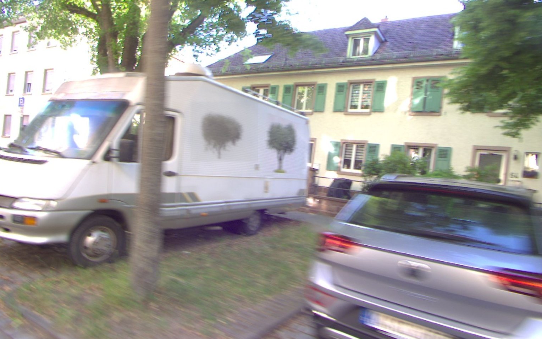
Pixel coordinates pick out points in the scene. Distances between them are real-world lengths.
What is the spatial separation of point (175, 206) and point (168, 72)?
2448 mm

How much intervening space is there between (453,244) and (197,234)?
5371 mm

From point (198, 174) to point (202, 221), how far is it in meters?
0.78

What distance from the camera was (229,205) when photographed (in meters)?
6.43

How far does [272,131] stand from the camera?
7651mm

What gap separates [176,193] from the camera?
17.3 feet

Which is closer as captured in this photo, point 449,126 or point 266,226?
point 266,226

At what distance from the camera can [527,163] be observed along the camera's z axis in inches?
508

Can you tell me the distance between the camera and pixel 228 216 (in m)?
6.49

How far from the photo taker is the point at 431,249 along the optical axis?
6.98 feet

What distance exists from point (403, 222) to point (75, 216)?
3.64m

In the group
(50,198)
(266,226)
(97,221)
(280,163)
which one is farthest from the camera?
(266,226)

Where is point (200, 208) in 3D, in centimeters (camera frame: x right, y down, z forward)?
(-116, 62, 577)

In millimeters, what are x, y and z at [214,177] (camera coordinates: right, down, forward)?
(-977, 138, 6063)

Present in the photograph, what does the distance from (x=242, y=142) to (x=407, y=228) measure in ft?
15.8

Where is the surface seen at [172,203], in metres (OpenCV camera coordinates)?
(-1.46, 0.49, 5.22)

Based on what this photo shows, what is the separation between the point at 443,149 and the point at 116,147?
13.2m

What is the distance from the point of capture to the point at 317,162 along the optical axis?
56.7 ft

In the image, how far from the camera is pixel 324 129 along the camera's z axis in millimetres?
17201

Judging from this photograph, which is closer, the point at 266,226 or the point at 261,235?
the point at 261,235

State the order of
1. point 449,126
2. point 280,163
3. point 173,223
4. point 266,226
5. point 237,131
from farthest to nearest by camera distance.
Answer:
point 449,126
point 266,226
point 280,163
point 237,131
point 173,223

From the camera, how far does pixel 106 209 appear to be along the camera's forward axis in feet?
14.5

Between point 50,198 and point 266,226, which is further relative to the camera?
point 266,226
